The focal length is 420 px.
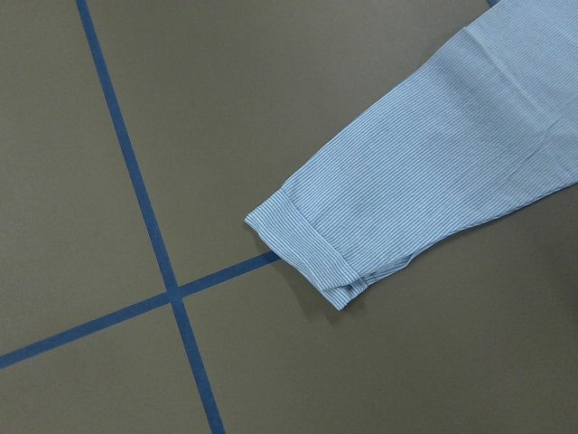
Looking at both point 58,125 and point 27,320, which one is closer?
point 27,320

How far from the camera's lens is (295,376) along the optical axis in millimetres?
338

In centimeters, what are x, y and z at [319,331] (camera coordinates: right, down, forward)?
(2.5, 9.3, 34.8)

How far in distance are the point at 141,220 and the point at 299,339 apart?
0.17 m

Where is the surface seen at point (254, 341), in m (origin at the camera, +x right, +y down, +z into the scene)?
(-0.029, 0.100, 0.345)

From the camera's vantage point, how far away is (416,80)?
407mm

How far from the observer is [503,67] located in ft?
1.35

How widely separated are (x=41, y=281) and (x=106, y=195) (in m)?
0.09

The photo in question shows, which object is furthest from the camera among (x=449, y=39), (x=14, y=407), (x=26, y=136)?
(x=449, y=39)

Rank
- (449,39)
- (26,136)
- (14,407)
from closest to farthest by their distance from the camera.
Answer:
1. (14,407)
2. (26,136)
3. (449,39)

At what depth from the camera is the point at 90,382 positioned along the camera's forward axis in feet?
1.10

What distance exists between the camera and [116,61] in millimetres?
414

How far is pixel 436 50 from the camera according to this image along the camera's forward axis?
1.386 ft

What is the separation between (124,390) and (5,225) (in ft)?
0.59

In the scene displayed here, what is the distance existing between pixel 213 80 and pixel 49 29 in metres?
0.18

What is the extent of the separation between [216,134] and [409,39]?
0.22 meters

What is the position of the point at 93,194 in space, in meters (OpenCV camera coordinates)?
(-0.176, -0.022, 0.377)

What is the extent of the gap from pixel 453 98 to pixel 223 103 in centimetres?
22.0

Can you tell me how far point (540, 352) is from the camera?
0.34 metres

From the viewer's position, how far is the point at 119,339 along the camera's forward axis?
34.4cm

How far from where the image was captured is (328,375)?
33.9 centimetres

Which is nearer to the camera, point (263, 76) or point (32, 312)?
point (32, 312)

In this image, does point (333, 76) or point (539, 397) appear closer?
point (539, 397)
